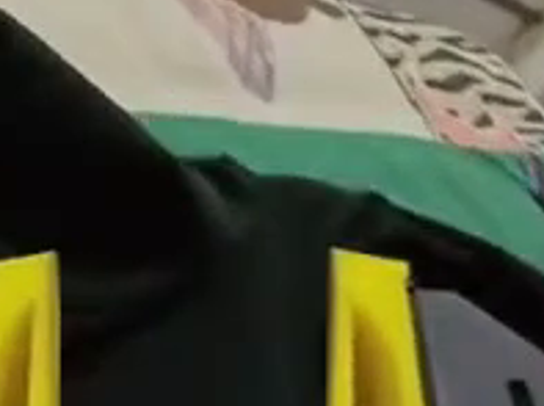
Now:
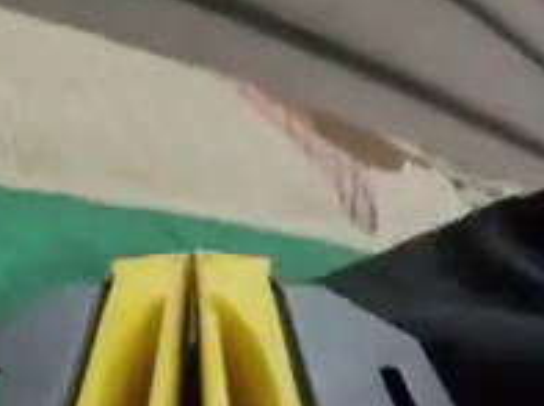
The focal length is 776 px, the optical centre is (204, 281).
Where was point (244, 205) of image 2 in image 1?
[113, 81]
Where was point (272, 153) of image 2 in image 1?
[149, 11]
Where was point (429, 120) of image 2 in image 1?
out of view
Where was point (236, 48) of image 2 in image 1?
out of view
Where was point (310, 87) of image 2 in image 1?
out of view
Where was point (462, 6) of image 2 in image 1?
out of view
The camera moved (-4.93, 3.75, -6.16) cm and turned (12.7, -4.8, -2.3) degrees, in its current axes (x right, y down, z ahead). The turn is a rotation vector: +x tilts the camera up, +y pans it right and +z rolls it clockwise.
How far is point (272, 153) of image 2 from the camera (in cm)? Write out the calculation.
Match in image 1: (149, 11)
Lens distortion: too large to triangulate
Depth ≈ 72.2 cm
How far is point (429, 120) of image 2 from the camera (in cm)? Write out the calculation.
Match in image 1: out of view, so can't triangulate
Depth ≈ 194.6 cm
